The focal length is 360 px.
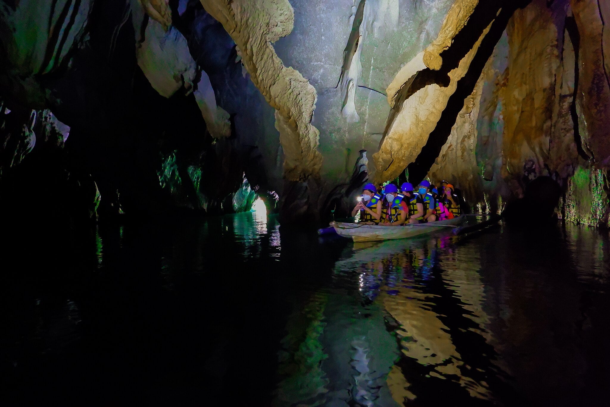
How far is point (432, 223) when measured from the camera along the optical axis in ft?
25.8

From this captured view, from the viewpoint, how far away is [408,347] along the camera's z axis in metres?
2.43

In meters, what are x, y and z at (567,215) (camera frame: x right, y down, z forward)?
(8.01, 0.37, 10.84)

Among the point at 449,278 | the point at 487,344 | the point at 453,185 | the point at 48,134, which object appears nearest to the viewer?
the point at 487,344

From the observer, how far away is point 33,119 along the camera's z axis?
1216cm

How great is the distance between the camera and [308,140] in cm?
1136

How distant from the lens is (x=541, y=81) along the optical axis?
1042 centimetres

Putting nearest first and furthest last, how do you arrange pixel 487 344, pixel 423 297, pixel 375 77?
pixel 487 344
pixel 423 297
pixel 375 77

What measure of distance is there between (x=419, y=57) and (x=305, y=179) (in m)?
5.81

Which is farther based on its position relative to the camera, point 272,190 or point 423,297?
point 272,190

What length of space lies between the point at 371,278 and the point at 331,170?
862cm

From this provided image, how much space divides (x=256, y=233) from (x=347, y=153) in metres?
4.28

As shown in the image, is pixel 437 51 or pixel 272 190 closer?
pixel 437 51

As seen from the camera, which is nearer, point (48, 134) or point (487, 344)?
point (487, 344)

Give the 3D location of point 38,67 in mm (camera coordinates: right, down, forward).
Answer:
(-7551, -3841, 10078)

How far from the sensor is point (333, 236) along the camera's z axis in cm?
873

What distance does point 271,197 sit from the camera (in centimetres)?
1977

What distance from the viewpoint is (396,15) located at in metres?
8.99

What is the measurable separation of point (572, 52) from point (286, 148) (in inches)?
329

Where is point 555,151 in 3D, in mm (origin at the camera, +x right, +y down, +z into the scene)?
(7455, -1563, 10602)

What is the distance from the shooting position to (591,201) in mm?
9109

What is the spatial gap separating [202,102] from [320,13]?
5954 mm

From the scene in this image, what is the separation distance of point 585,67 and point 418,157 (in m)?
8.15
